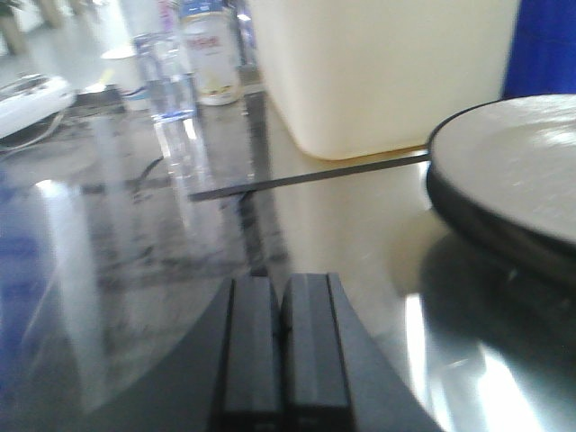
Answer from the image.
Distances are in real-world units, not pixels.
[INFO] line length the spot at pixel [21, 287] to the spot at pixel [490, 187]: 32.7 cm
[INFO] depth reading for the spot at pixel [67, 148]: 55.7 cm
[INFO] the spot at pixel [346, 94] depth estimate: 41.3 cm
